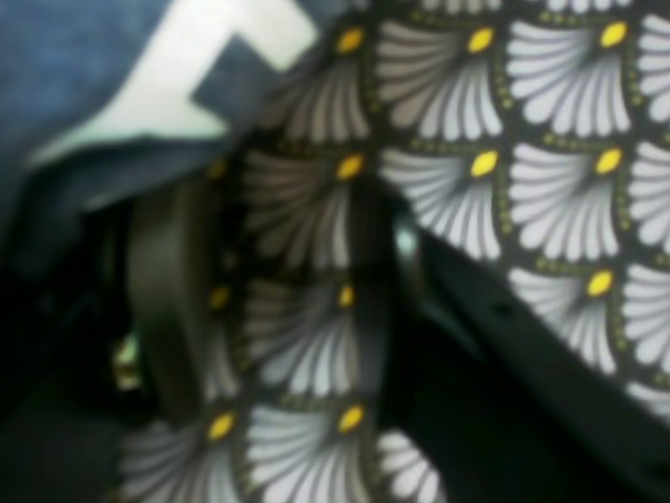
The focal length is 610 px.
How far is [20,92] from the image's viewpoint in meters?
0.086

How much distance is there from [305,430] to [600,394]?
7.1 cm

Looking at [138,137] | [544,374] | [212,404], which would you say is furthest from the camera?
[212,404]

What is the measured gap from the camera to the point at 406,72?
0.427 feet

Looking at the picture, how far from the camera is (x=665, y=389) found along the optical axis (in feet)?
0.464

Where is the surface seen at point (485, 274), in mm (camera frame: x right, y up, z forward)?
(21, -3, 89)

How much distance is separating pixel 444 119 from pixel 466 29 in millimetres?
19

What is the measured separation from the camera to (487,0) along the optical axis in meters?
0.132

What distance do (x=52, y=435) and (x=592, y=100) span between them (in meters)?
0.123

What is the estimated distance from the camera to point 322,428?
0.413 feet

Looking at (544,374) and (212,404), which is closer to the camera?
(544,374)

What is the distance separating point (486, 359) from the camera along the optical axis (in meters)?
0.074

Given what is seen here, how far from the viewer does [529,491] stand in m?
0.068

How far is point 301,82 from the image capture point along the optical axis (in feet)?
0.416

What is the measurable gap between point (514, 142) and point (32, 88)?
9.5 cm

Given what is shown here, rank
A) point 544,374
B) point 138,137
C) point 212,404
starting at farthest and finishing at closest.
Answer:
point 212,404
point 138,137
point 544,374

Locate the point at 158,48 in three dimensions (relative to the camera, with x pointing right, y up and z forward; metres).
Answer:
(-0.027, 0.031, 0.090)

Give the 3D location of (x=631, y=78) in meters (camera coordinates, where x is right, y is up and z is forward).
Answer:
(0.063, 0.037, 0.137)

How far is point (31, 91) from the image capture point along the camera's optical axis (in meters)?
0.086

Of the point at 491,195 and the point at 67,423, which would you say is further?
the point at 491,195

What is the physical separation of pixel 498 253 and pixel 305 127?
0.049 meters

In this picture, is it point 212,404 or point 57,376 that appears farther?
point 212,404

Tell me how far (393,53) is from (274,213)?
0.137 feet
